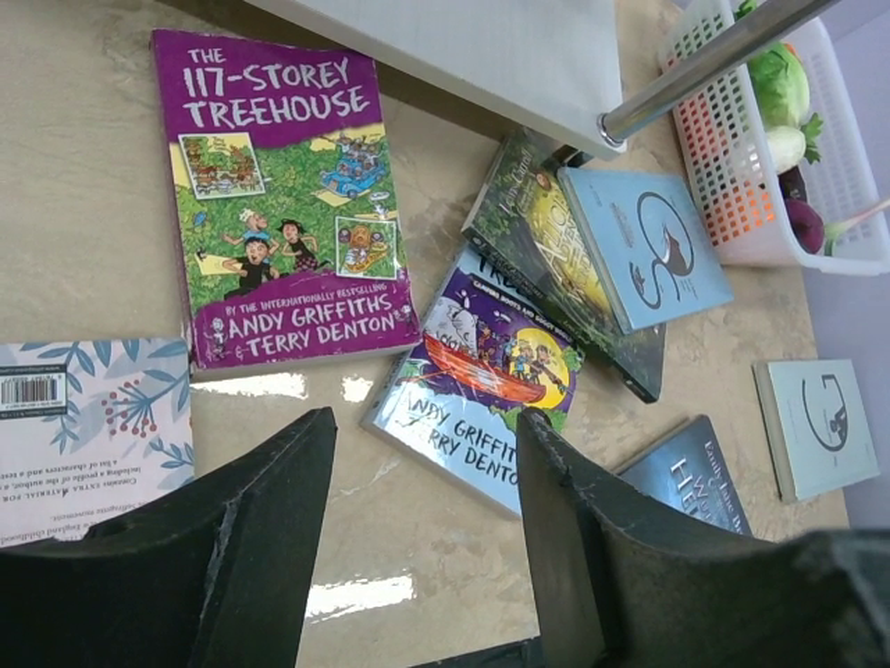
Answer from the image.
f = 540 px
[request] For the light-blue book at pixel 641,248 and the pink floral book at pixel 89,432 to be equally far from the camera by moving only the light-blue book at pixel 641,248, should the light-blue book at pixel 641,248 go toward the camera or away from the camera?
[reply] toward the camera
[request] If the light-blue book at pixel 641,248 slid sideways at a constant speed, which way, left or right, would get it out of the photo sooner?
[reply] right
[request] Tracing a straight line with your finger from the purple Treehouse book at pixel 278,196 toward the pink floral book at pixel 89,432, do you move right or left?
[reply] left
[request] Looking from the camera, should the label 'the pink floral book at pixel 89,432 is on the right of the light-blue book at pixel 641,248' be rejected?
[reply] yes
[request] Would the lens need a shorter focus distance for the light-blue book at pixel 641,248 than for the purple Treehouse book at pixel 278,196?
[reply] no
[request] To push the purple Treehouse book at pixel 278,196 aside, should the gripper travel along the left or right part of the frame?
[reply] left
